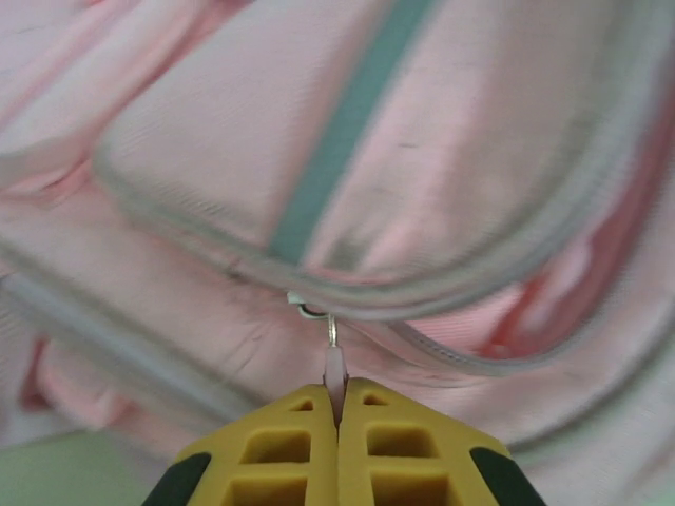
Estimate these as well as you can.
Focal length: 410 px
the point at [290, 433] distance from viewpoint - 0.072 m.
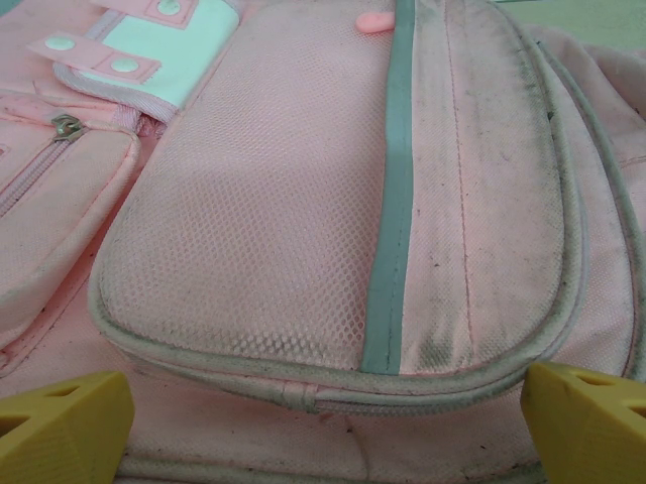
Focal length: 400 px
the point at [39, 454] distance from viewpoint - 0.065 m.
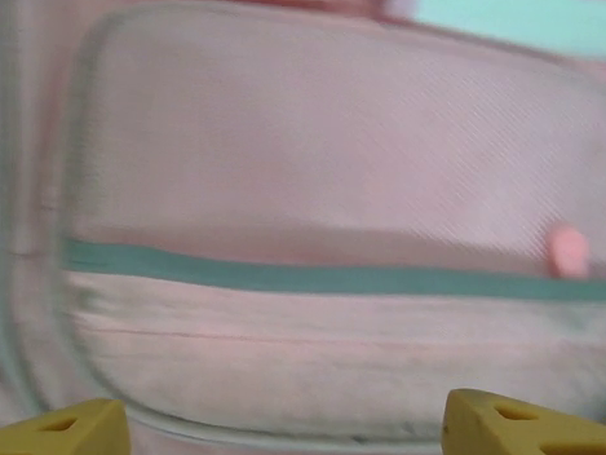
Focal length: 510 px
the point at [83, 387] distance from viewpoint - 0.181 m.
